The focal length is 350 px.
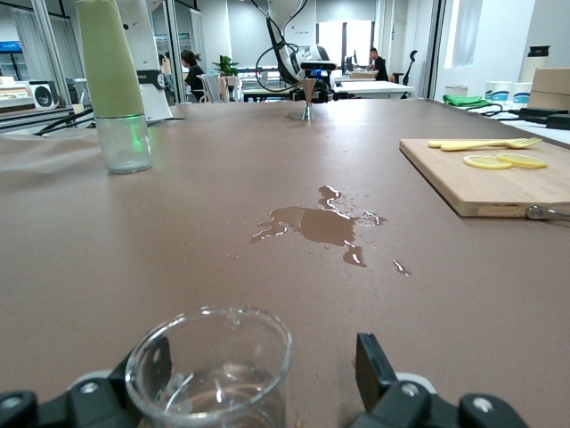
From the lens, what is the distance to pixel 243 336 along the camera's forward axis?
182 mm

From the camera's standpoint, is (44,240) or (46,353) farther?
(44,240)

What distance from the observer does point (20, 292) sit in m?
0.239

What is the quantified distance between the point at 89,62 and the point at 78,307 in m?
0.395

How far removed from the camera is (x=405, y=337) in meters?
0.191

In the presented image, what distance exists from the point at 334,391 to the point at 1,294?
0.773 feet

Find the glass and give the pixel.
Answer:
[215,379]

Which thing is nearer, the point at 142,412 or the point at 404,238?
the point at 142,412

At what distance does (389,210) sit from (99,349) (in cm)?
28.4

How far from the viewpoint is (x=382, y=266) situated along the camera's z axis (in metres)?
0.262

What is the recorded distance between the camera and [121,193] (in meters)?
0.433

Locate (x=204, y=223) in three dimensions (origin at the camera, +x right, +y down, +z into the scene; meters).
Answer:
(-0.083, 0.008, 0.344)

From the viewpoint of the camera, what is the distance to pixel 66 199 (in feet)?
1.376

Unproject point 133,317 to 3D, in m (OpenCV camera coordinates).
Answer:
(-0.095, 0.063, 0.212)

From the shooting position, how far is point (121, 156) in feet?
1.694

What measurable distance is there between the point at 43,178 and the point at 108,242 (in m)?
0.292

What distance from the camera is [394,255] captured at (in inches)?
10.85

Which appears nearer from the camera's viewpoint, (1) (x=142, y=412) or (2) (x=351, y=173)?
(1) (x=142, y=412)
